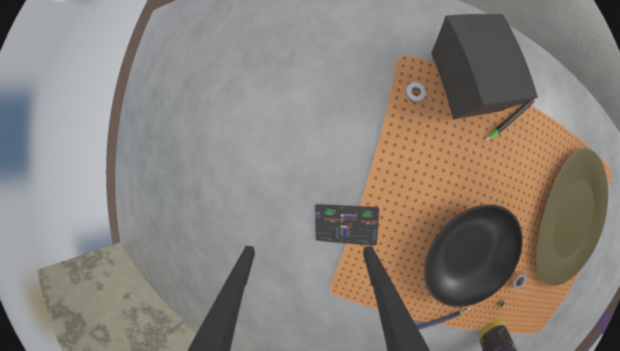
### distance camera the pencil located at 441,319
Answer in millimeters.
218 millimeters

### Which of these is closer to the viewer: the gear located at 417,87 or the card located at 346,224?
the gear

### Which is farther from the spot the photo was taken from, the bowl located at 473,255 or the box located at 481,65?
the bowl

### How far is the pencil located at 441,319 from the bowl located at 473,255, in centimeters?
12 centimeters

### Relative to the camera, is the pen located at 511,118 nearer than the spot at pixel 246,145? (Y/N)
Y

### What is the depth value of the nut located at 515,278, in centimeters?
17 centimeters

